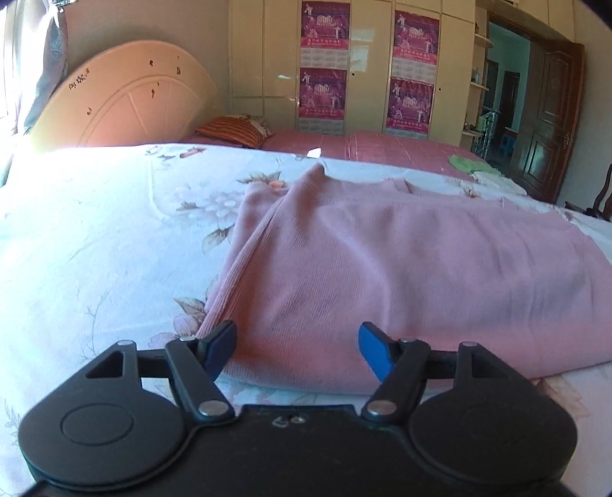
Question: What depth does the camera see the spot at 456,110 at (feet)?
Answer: Roughly 6.7 ft from the viewpoint.

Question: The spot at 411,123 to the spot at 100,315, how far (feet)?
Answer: approx 8.6 ft

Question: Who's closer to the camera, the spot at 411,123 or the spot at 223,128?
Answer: Pretty sure it's the spot at 223,128.

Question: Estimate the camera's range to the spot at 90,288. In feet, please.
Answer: Somewhere near 0.7 ft.

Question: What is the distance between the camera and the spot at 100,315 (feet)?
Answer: It's about 0.6 ft away.

